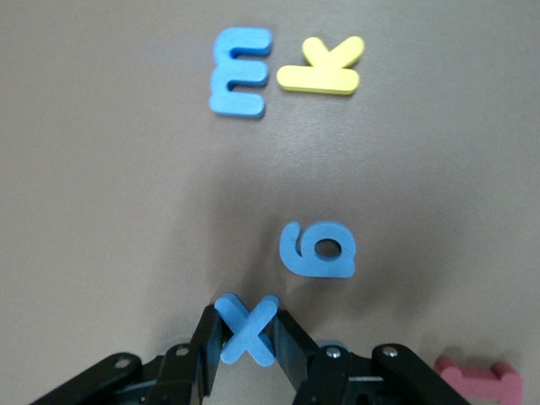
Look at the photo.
Width of the blue curled letter at column 305, row 261 greater than 4 cm? -> no
